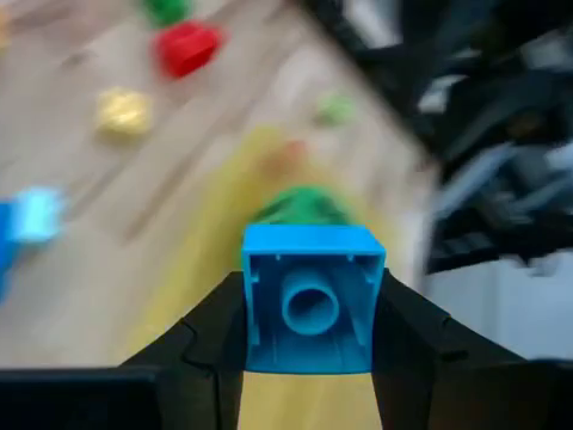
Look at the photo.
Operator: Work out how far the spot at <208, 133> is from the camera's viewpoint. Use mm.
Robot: about 371 mm
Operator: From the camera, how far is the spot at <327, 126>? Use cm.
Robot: about 50.3 cm
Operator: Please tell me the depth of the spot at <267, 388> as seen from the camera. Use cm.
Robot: about 32.4 cm
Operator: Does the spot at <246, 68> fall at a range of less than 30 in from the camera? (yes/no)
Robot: yes
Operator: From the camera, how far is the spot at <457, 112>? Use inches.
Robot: about 9.1 in
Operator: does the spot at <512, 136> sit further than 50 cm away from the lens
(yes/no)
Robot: no
